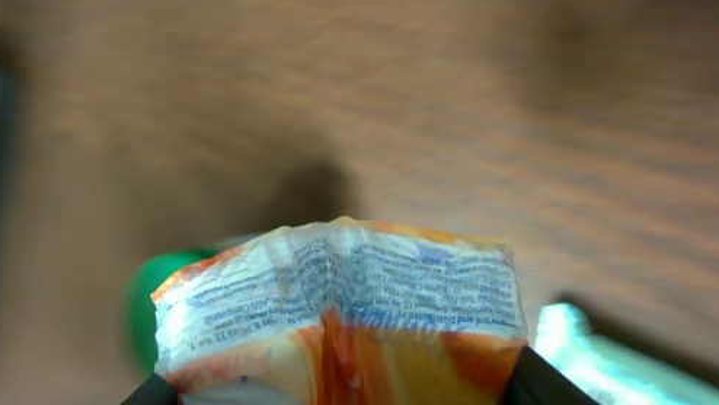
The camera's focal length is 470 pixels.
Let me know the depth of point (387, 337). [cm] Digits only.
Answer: 7.0
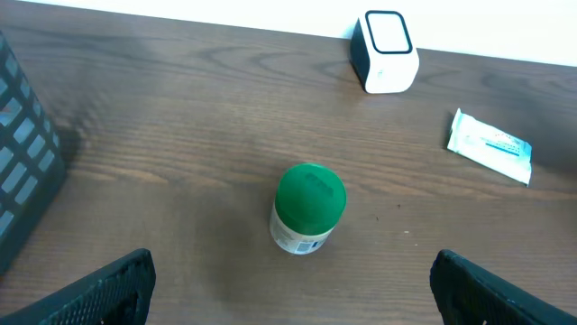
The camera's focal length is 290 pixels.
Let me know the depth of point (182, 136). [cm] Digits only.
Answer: 39.2
